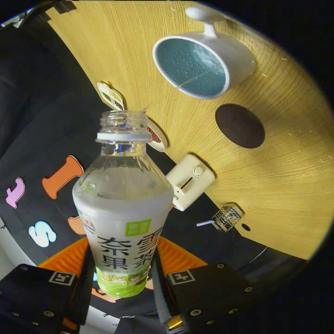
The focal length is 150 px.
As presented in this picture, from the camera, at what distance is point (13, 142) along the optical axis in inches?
29.17

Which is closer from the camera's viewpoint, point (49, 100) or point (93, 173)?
point (93, 173)

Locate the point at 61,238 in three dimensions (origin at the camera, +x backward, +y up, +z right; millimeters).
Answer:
(-637, -496, -589)

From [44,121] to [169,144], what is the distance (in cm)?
91.1

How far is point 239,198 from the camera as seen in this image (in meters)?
0.432

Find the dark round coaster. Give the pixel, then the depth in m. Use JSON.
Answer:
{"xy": [239, 125], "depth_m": 0.228}

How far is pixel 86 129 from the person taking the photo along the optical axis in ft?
2.511

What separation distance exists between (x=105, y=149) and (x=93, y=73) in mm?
597

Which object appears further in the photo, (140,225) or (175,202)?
(175,202)

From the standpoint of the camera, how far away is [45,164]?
2.351 ft

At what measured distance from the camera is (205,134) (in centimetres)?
33.9

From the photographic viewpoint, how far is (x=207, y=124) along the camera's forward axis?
30.1 centimetres

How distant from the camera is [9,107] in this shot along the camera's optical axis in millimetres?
534

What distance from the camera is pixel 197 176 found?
0.425 m

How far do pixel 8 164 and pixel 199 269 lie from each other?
4.626ft

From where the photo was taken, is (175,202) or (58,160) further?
(58,160)

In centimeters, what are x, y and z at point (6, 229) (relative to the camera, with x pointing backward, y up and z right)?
(-64.5, -65.7, -135.8)

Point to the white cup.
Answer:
[193, 66]

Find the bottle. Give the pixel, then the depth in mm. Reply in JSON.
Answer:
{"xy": [123, 208], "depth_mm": 66}

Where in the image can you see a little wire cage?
(227,218)

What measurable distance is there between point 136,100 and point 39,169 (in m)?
0.797
